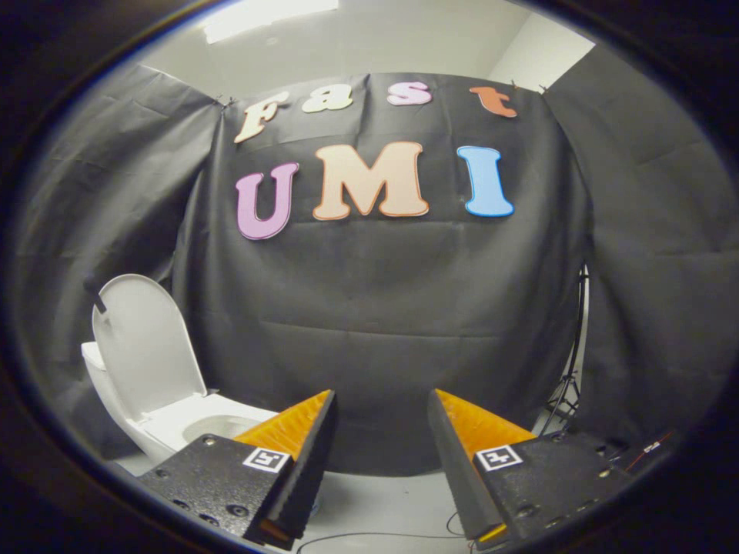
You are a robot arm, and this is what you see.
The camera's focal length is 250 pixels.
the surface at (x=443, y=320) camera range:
678 millimetres.
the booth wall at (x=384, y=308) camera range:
709 millimetres.
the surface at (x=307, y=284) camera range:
753 millimetres.
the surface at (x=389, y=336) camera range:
700 millimetres.
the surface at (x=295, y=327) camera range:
751 millimetres.
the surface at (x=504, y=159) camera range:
677 millimetres.
